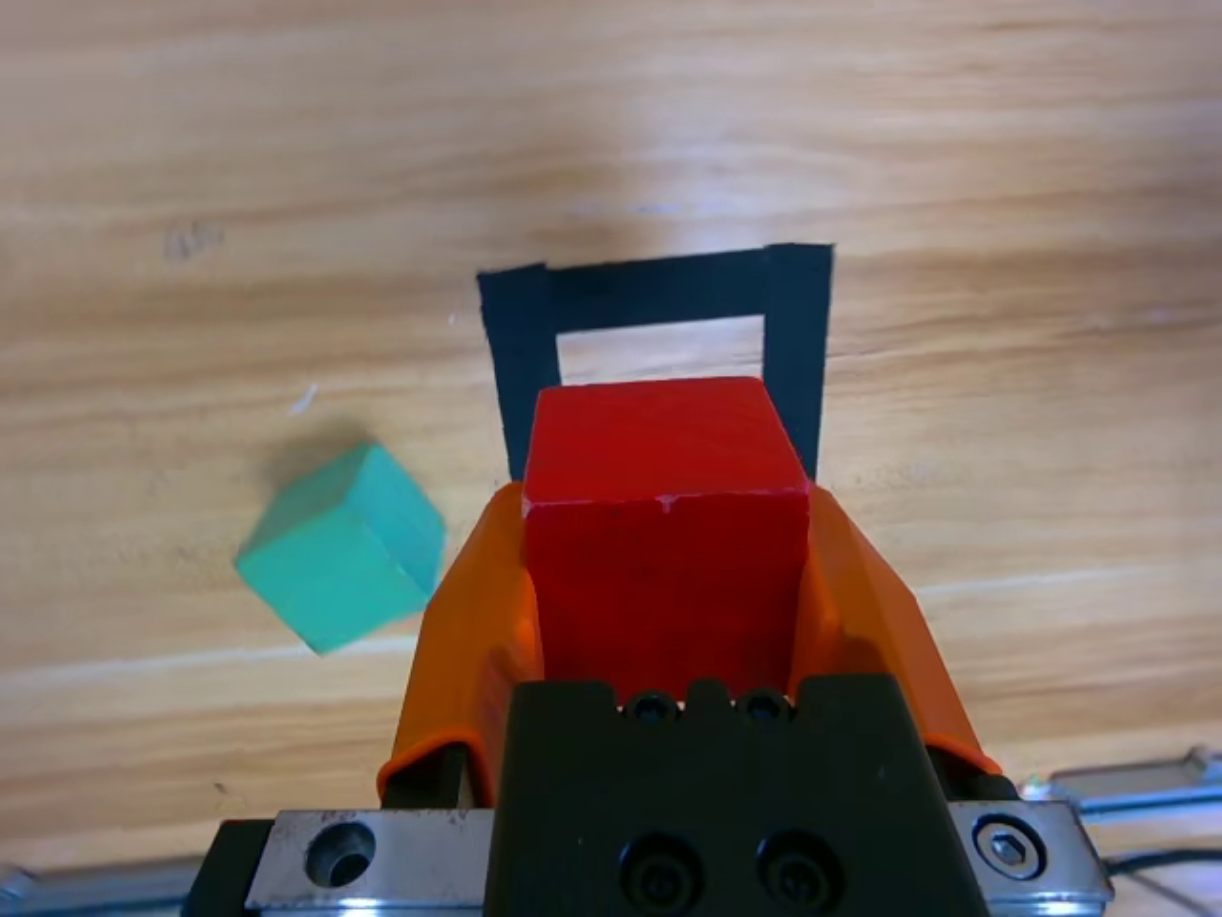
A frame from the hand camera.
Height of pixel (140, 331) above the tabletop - 0.0 inches
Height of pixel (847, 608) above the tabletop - 5.4 inches
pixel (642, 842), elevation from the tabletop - 6.8 inches
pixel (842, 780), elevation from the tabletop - 6.7 inches
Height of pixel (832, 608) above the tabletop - 5.4 inches
